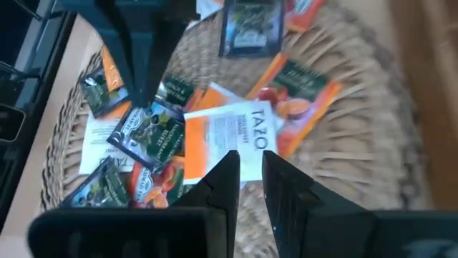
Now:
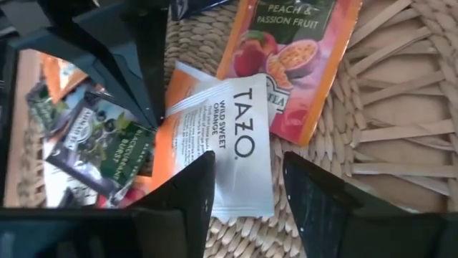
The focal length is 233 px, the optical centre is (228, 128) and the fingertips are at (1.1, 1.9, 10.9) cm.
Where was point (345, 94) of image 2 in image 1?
[320, 130]
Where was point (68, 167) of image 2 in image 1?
[122, 146]
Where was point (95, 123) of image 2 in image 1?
[144, 117]
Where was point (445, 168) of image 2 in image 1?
[365, 178]
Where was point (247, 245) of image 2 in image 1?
[246, 211]
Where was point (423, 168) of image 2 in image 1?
[354, 177]
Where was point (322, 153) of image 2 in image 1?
[302, 160]
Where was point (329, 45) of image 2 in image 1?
[316, 107]
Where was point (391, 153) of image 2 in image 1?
[339, 166]
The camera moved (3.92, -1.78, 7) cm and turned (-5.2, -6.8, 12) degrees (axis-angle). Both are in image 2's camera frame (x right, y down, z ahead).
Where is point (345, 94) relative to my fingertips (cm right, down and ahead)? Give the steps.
Same point in image 1: (320, 130)
Lens distortion: small
Corrected for the turn = (320, 130) rotated by (5.2, 6.8, -12) degrees = (350, 85)
Parallax in y = 85 − 94 = -9 px, too small to triangulate
Depth by eye ≈ 11.3 cm
Right of the camera = (x − centre x) × depth / focal length = (345 − 228) × 11.3 / 233 = 5.7 cm
Down from the camera = (y − centre y) × depth / focal length = (94 − 128) × 11.3 / 233 = -1.6 cm
Offset = (right, down, depth) − fingertips = (5.7, -1.6, 11.3) − (1.1, 1.9, 10.9) = (4.6, -3.5, 0.4) cm
If I closed now, would that point be between the fingertips? no
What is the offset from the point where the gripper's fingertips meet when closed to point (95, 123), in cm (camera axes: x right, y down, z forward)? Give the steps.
Same point in image 1: (144, 117)
Lens distortion: small
Corrected for the turn = (144, 117) rotated by (5.2, 6.8, -12) degrees = (171, 111)
Parallax in x = 171 − 95 = 76 px
Pixels from centre = 171 − 228 = -57 px
Depth = (focal length × move right − pixels from centre × move ahead) / parallax = (233 × 3.92 − (-57) × 7) / 76 = (913.36 − (-399)) / 76 = 1312.36 / 76 = 17.3 cm
Right of the camera = (x − centre x) × depth / focal length = (95 − 228) × 17.3 / 233 = -9.9 cm
Down from the camera = (y − centre y) × depth / focal length = (123 − 128) × 17.3 / 233 = -0.4 cm
Offset = (right, down, depth) − fingertips = (-9.9, -0.4, 17.3) − (1.1, 1.9, 10.9) = (-11.0, -2.3, 6.4) cm
If I closed now, would that point be between the fingertips? no
